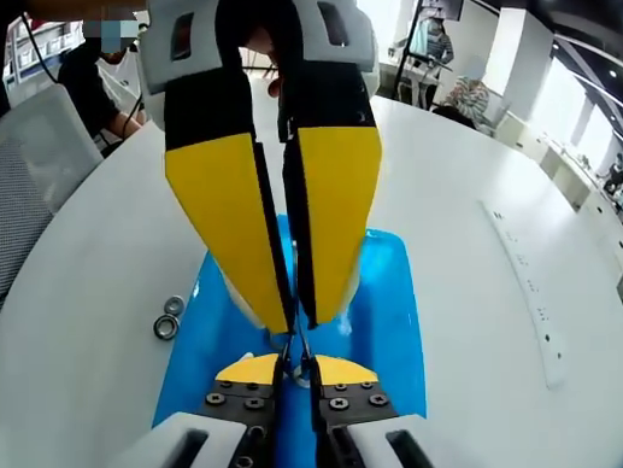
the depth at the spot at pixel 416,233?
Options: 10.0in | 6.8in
10.0in
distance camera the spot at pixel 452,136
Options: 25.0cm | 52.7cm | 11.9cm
52.7cm
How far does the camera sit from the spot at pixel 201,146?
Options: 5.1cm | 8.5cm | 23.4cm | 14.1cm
5.1cm
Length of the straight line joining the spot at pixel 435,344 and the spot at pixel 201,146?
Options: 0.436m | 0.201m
0.201m
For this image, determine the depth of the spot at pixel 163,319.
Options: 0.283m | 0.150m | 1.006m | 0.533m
0.150m
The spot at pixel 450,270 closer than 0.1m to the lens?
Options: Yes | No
No
